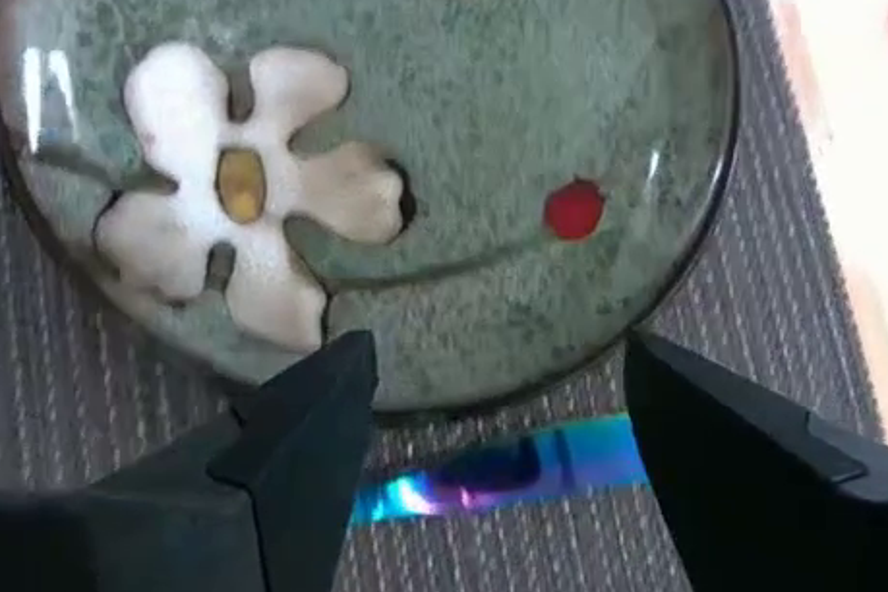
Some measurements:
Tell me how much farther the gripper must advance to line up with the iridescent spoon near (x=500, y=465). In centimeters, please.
5.4 cm ahead.
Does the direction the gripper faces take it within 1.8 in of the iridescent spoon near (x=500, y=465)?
No
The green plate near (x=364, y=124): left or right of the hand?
My answer: left.
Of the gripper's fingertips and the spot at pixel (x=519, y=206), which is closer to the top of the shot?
The spot at pixel (x=519, y=206) is closer to the top edge than the gripper's fingertips.
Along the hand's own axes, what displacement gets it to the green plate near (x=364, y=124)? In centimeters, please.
Go 4.0 cm left, 2.6 cm up and 10.3 cm forward.
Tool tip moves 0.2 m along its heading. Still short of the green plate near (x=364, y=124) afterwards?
No
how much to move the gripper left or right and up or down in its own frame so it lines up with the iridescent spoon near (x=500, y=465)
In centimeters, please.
Move 0.2 cm right and 6.4 cm down.
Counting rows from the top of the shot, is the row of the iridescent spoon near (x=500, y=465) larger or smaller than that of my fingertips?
The row number is larger for the iridescent spoon near (x=500, y=465).
